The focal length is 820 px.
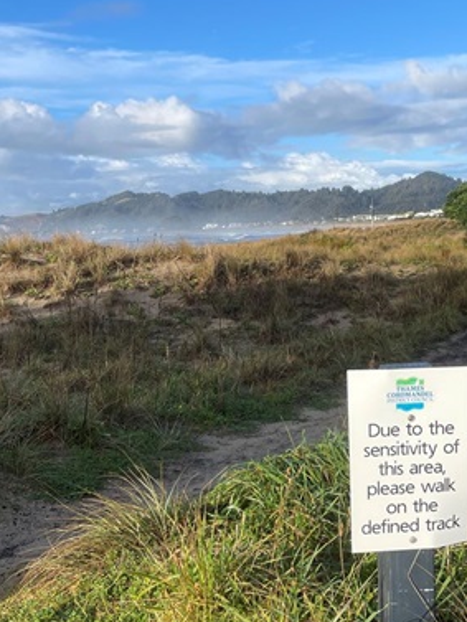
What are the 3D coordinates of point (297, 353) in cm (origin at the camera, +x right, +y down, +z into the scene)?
(97, 65, 1225)

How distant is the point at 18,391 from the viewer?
8239 mm

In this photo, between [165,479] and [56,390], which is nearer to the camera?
[165,479]

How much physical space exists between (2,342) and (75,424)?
257 inches

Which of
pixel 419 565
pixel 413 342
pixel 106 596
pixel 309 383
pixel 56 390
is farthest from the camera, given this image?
pixel 413 342

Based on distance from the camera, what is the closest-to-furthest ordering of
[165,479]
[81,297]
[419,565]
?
[419,565], [165,479], [81,297]

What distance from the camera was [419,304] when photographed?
1679 cm

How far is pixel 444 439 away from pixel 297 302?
48.0 feet

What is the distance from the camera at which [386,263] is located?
69.3ft

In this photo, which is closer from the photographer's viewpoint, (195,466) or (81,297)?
(195,466)

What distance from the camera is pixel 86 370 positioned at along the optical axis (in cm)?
997

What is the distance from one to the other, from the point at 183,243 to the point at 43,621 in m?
17.0

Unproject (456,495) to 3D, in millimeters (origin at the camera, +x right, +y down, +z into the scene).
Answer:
(703, 584, 2527)

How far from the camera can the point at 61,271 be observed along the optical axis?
17.8 metres

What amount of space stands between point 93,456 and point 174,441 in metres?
0.86

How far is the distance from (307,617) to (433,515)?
716 millimetres

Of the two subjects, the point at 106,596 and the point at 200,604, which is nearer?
the point at 200,604

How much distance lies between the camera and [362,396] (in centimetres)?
244

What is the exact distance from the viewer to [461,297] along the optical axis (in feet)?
55.4

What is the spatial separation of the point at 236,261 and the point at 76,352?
6853mm

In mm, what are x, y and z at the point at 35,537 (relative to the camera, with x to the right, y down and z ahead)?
(-1284, 1472, 5380)

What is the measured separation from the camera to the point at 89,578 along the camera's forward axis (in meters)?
4.03

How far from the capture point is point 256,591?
10.2 feet
